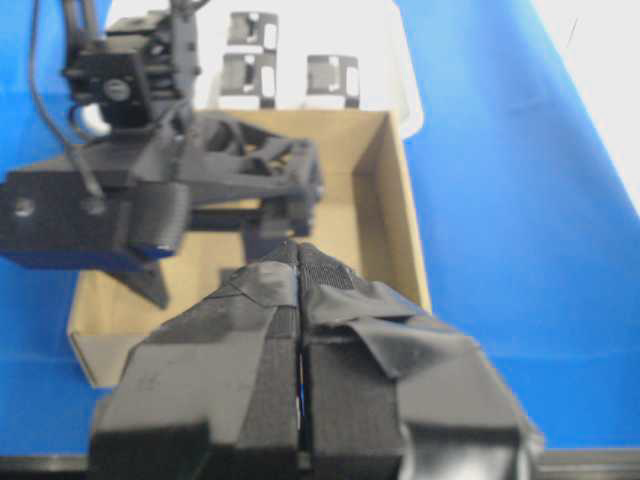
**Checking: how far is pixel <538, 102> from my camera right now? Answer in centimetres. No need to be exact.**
62 cm

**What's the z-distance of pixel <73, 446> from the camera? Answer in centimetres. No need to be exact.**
38 cm

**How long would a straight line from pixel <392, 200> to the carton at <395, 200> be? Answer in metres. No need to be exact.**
0.01 m

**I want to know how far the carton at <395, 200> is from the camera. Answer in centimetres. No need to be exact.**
47 cm

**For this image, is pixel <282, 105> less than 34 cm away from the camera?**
no

